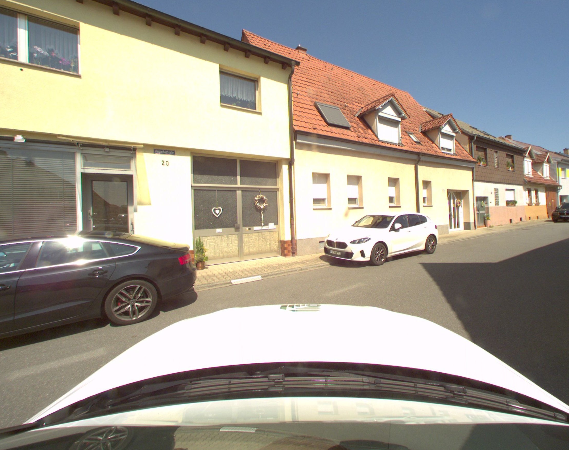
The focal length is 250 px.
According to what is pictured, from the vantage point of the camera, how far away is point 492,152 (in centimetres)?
1660

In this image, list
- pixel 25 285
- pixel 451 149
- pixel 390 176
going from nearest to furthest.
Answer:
pixel 25 285
pixel 390 176
pixel 451 149

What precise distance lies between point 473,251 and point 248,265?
742 centimetres

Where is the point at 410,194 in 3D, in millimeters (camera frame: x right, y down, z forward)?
(6169, -1484, 11907)

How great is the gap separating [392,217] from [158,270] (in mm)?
6582

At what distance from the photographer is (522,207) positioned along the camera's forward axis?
19.8 meters

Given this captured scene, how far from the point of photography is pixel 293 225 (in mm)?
8597

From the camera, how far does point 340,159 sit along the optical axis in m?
9.64

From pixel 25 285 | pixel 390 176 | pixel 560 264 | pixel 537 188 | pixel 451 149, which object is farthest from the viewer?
pixel 537 188

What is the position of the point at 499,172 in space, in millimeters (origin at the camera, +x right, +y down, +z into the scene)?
(15669, -3783, 17269)

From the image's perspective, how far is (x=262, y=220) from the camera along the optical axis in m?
8.42

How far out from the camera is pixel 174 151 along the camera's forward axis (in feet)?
22.3

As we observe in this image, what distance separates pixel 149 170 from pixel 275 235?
424 cm

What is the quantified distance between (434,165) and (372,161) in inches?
191

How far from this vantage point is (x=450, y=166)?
13.7 metres

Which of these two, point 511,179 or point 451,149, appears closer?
point 451,149

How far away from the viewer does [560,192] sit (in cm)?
2488

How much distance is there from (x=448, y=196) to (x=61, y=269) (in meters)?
16.8

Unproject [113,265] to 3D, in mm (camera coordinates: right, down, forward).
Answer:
(-2452, 567, 3781)

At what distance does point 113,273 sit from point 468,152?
18.9 m

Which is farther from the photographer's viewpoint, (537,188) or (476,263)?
(537,188)

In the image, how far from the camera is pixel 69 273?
140 inches

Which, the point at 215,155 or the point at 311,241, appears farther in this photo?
the point at 311,241
